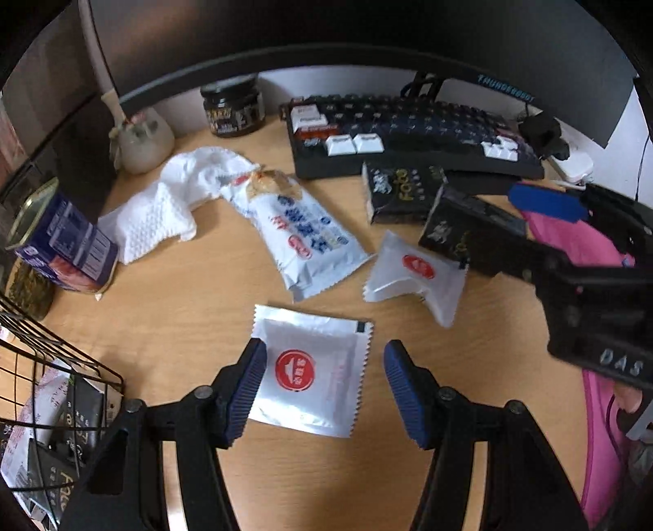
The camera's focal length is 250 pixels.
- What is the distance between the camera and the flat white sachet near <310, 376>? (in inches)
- 4.8 inches
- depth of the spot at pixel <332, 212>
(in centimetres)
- 17.5 centimetres
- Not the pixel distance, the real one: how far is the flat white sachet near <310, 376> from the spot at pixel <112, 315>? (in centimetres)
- 15.4 centimetres
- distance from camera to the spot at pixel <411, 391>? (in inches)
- 3.1 inches
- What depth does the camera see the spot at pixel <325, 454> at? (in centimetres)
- 10.5 centimetres
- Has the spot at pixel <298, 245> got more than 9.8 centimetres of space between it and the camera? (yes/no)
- Yes
